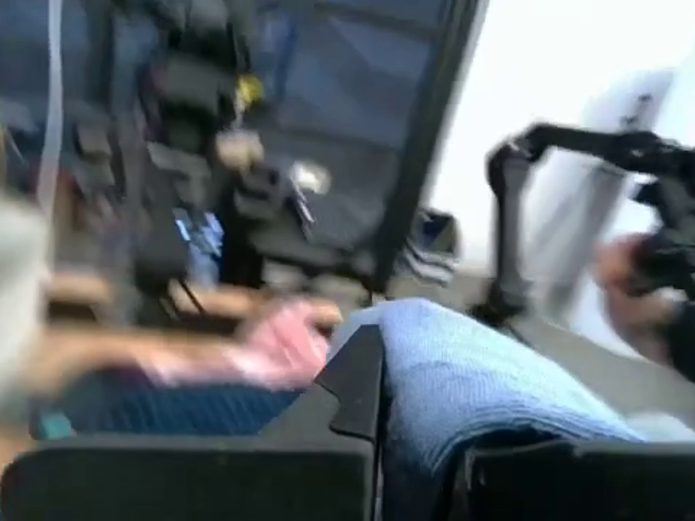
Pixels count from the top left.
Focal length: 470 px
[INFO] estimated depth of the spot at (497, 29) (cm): 255.6
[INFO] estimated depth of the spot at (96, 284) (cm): 83.7
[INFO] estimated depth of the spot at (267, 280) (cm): 108.8
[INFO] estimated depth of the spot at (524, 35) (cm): 254.8
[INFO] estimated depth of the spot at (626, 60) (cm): 252.5
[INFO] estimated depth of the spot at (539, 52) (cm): 257.3
